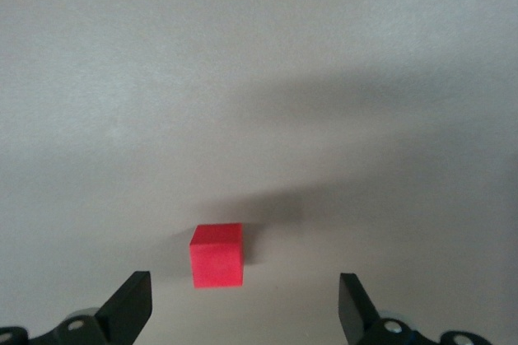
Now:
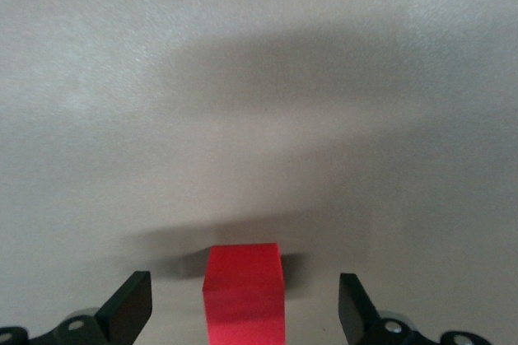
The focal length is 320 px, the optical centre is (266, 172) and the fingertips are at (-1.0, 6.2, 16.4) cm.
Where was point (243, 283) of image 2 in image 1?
[217, 240]
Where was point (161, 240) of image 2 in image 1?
[156, 224]
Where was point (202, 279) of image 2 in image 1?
[189, 241]
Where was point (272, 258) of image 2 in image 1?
[237, 229]
